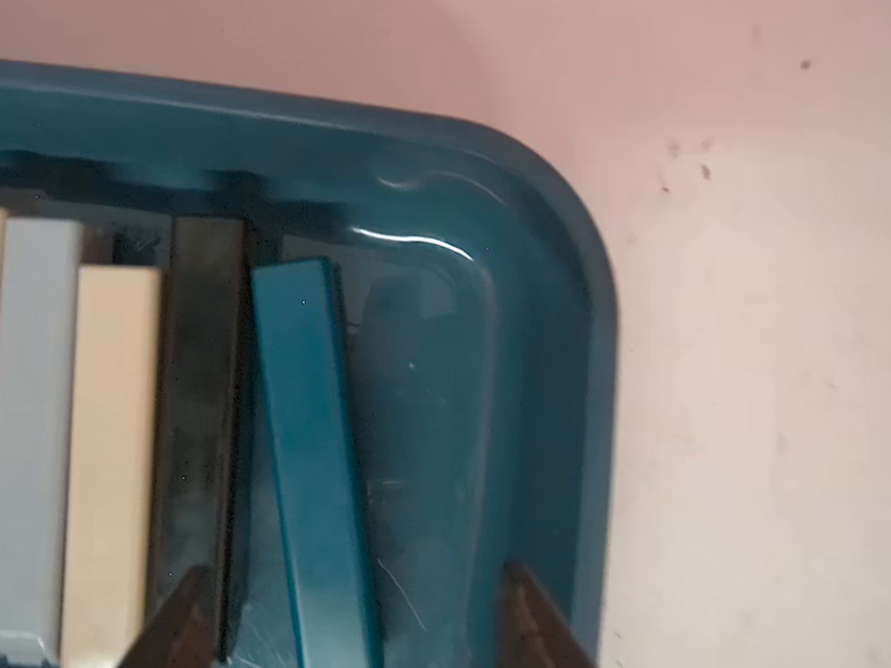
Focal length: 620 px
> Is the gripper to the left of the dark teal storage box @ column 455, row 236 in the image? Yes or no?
Yes
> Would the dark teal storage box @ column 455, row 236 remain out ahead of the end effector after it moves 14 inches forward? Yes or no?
No
